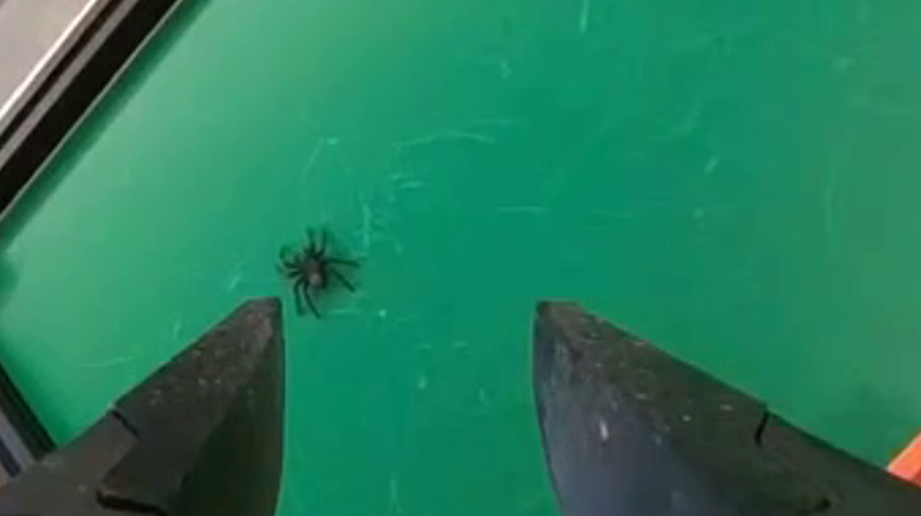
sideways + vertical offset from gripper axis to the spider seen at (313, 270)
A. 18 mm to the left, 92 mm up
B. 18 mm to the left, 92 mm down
B.

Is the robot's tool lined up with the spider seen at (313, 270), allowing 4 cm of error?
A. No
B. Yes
A.

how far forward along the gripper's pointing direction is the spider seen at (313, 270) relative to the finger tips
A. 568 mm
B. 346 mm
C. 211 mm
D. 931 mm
C.

